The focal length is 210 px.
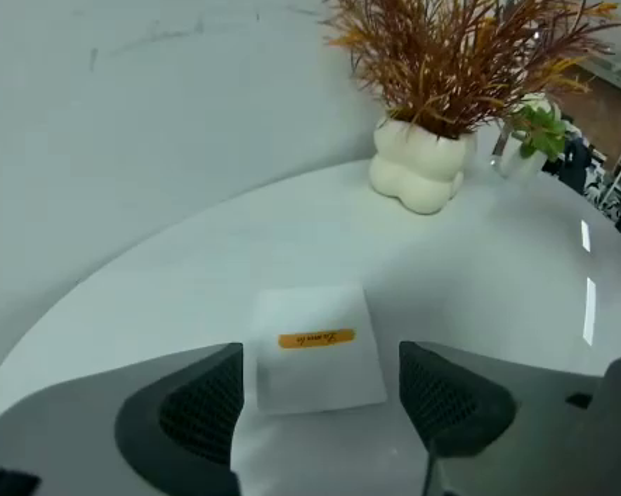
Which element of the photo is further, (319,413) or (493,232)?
(493,232)

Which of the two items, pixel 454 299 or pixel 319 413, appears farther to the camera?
pixel 454 299

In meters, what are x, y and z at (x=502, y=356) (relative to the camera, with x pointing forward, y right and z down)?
(0.103, 0.127, 0.074)

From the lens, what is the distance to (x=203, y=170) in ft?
0.595

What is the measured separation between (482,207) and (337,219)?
0.600 feet

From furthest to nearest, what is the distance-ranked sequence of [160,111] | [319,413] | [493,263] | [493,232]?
1. [493,232]
2. [493,263]
3. [160,111]
4. [319,413]

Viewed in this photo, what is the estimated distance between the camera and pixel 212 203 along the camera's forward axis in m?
0.207

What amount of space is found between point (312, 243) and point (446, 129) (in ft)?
0.492

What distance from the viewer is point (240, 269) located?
6.28 inches

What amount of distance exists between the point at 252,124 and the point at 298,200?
0.088 metres

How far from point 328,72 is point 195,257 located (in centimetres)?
23.0

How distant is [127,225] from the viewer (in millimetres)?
162

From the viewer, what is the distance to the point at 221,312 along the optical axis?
0.136 meters

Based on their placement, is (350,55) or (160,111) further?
(350,55)

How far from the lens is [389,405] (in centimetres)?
9.6

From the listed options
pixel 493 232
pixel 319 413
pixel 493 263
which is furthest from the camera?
pixel 493 232

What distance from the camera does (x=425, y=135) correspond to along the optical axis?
146mm

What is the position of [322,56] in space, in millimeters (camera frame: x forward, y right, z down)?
(173, 10, -198)

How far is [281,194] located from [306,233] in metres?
0.066

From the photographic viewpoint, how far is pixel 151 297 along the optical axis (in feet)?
0.467

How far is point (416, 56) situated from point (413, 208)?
0.435ft

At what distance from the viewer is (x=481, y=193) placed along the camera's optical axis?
0.754ft

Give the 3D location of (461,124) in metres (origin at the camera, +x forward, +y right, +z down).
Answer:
(0.139, 0.127, -0.105)
